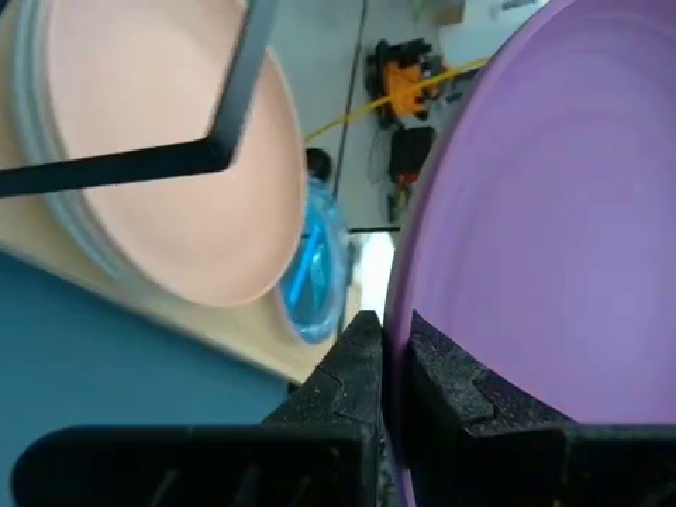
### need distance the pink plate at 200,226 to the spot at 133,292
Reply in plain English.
It comes to 5.3 cm.

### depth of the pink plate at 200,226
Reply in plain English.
Approximately 27.0 cm.

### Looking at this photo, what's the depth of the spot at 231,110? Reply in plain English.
Around 11.4 cm.

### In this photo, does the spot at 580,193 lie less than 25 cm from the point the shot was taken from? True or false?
true

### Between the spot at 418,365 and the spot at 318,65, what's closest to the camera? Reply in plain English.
The spot at 418,365 sits closer.

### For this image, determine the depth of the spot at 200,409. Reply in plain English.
That's 36.5 cm.

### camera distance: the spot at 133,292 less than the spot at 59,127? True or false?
false

